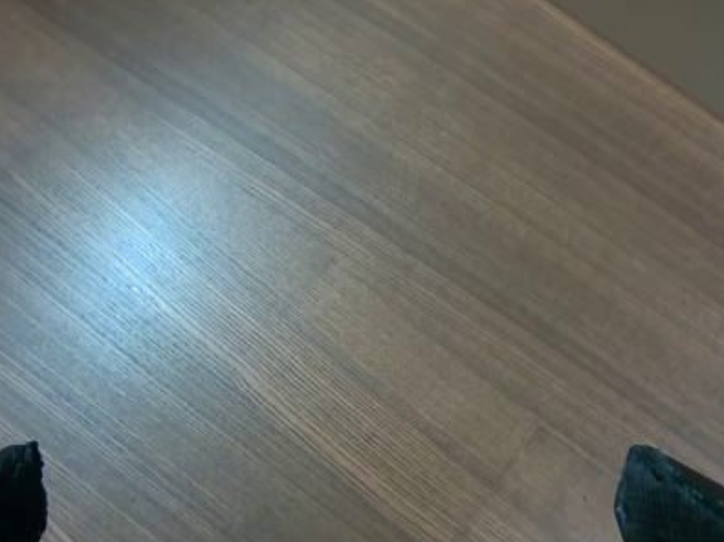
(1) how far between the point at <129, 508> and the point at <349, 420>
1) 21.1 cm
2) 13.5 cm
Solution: 2) 13.5 cm
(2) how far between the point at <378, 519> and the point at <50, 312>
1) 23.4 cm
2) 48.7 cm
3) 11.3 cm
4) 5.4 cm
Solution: 1) 23.4 cm
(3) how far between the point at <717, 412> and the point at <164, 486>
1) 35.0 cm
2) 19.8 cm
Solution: 1) 35.0 cm
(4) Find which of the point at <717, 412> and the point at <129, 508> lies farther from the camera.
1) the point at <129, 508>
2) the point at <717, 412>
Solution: 2) the point at <717, 412>
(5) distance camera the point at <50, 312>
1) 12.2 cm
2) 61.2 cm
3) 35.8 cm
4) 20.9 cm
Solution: 3) 35.8 cm
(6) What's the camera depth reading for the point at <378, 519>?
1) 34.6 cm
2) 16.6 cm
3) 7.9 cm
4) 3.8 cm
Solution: 1) 34.6 cm
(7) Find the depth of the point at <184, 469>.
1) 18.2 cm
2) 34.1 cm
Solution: 2) 34.1 cm
